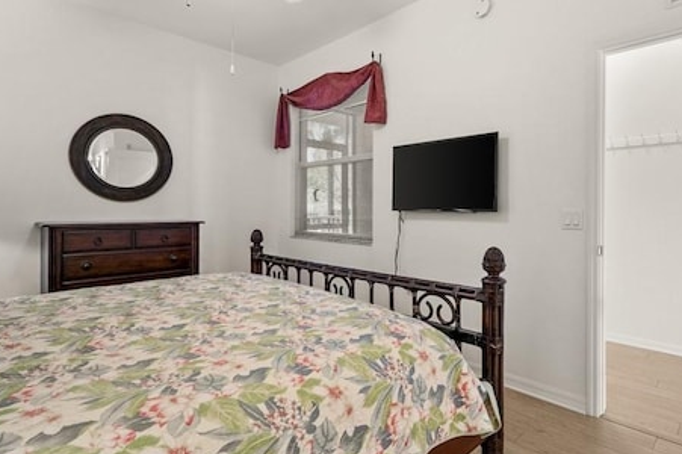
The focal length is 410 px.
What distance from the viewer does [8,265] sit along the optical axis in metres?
3.17

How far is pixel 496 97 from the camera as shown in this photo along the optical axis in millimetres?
2524

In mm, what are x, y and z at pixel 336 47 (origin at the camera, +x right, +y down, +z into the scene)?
(-23, -1651, 3759)

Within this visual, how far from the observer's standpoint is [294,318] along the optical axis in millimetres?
1532

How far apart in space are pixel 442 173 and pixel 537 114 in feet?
2.36

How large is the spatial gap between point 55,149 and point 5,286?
1024 millimetres

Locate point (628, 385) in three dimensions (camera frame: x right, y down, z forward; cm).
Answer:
(184, 101, 247)

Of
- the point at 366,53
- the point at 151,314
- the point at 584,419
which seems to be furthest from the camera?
the point at 366,53

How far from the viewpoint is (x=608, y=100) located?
3.35 meters

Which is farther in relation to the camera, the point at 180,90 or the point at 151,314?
the point at 180,90

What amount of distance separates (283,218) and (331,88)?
1.49m

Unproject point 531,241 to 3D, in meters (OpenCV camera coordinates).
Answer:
(1.16, 0.09, 2.38)

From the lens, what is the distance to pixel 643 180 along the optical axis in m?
3.13

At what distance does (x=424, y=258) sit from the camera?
9.95ft

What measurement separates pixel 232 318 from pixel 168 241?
6.85ft

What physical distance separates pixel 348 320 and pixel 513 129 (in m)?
1.71

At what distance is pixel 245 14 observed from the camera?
3.35 metres

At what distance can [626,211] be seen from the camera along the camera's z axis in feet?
10.6

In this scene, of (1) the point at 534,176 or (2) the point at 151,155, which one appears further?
(2) the point at 151,155

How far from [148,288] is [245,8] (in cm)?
228

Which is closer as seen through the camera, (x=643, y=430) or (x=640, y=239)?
(x=643, y=430)

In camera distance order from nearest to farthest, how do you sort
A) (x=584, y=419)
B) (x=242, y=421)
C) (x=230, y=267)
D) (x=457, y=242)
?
1. (x=242, y=421)
2. (x=584, y=419)
3. (x=457, y=242)
4. (x=230, y=267)

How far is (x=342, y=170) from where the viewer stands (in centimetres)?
393
